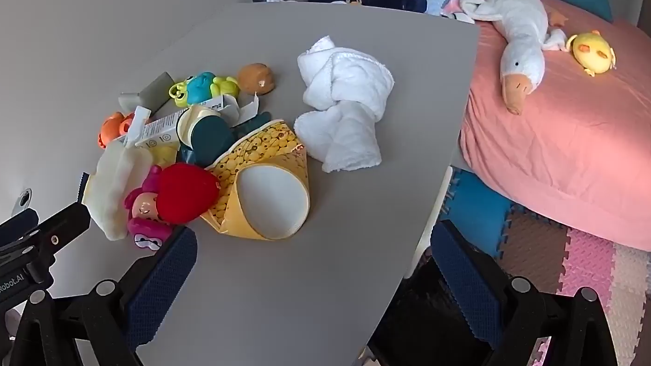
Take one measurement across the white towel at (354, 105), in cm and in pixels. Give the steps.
Real span: about 6.4 cm
Edges: (305, 103), (385, 107)
Apparent span = sqrt((385 - 305)^2 + (107 - 103)^2) = 80 px
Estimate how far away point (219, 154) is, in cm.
21.8
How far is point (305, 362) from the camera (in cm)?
12.5
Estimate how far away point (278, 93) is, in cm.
29.3
